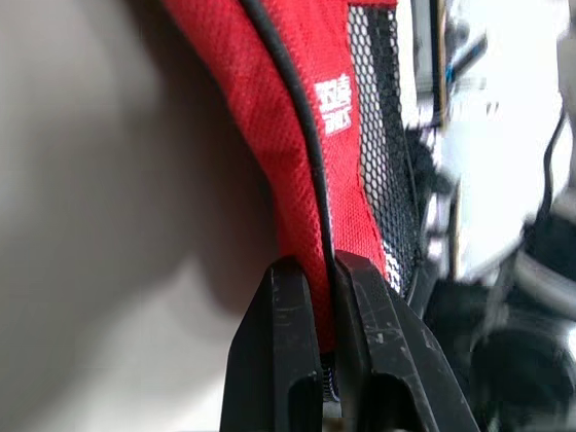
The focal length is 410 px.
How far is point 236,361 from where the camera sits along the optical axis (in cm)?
6.3

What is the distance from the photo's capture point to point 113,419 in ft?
0.34

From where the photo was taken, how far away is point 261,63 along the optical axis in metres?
0.07

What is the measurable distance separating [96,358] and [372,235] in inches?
3.80

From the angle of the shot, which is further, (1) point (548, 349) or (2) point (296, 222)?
(1) point (548, 349)

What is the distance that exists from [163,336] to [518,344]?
213 mm

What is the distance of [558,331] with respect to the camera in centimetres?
22.8

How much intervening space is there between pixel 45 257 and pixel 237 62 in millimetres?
57

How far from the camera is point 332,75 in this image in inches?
4.53

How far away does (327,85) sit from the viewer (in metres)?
0.11

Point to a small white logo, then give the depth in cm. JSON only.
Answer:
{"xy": [333, 106], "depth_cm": 11.7}

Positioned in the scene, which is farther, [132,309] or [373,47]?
[373,47]

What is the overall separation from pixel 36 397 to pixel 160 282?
0.04 meters

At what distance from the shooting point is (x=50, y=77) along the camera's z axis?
0.08m

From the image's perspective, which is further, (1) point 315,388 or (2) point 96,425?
(2) point 96,425

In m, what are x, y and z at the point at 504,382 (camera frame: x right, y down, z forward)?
(0.128, 0.099, 0.241)

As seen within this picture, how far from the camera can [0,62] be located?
0.07 metres

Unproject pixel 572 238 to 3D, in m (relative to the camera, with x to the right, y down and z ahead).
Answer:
(0.155, 0.012, 0.225)
